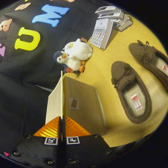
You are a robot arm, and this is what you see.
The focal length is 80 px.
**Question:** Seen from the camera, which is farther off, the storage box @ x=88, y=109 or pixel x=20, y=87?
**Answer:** Pixel x=20, y=87.

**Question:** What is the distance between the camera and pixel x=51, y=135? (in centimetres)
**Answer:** ~7.1 centimetres.

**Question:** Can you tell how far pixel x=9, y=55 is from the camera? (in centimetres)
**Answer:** ~50.3 centimetres.

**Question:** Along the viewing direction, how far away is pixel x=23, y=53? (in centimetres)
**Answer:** ~57.6 centimetres.

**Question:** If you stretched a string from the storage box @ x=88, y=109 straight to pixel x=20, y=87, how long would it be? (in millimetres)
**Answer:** ~913 millimetres.

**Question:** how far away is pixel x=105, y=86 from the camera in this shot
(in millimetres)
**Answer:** ~352 millimetres.

